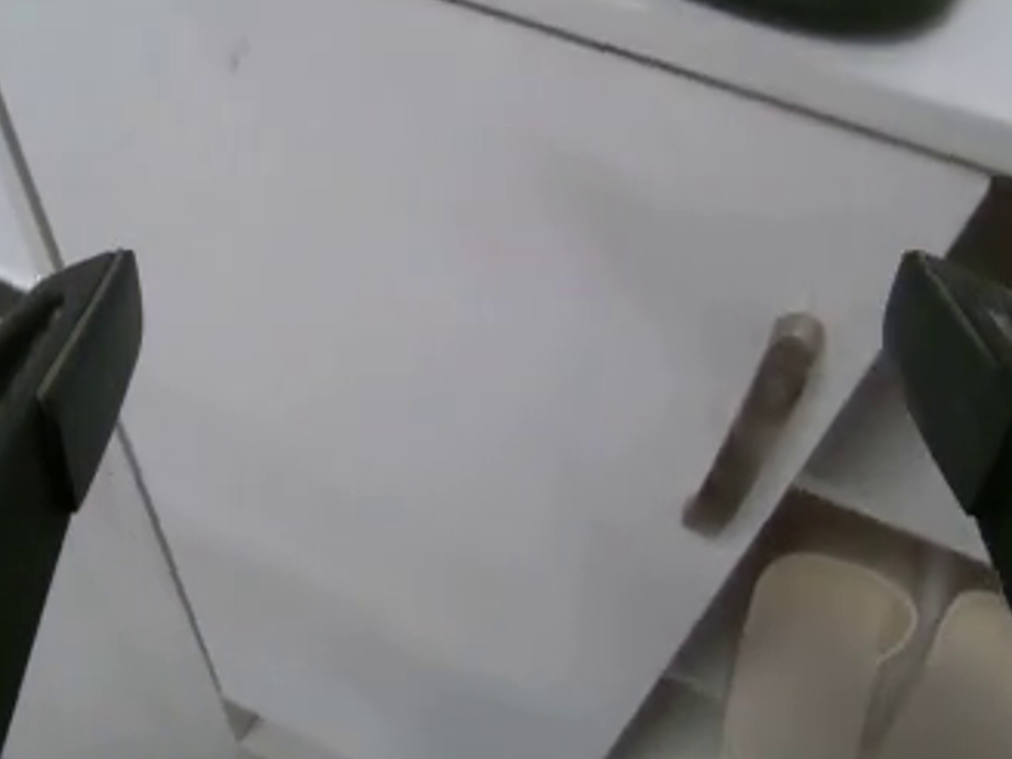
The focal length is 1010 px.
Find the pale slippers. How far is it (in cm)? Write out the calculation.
Pixel: (825, 689)
Edges: (735, 664), (867, 714)
Apparent size = √((867 - 735)² + (714 - 664)²) = 141 px
Real size ≈ 7.2 cm
Depth = focal length × real size / apparent size = 1010 × 7.2 / 141 = 51.6 cm
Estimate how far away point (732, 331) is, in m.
0.26
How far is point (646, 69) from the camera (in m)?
0.22
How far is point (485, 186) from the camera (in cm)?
26.0
